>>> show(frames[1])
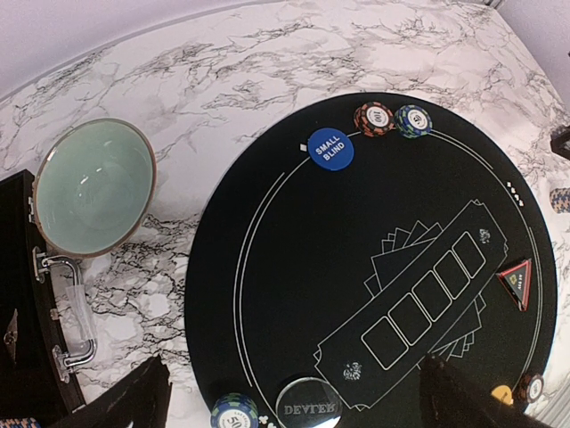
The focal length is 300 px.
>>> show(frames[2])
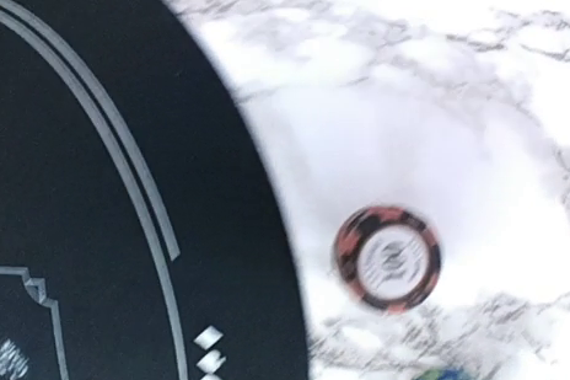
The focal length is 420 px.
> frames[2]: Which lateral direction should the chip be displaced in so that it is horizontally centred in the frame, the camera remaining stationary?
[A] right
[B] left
[B] left
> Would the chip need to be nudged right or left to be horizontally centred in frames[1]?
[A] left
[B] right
[A] left
